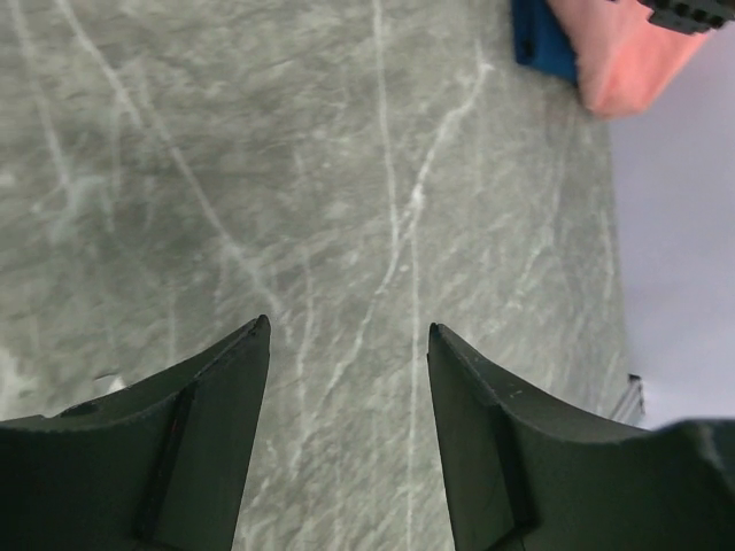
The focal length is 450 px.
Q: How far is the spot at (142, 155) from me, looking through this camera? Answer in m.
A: 0.213m
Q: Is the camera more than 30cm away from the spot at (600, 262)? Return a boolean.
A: true
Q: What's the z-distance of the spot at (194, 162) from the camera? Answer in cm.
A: 22.9cm
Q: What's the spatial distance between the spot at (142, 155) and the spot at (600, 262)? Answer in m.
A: 0.550m
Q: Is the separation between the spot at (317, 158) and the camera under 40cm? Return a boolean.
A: true
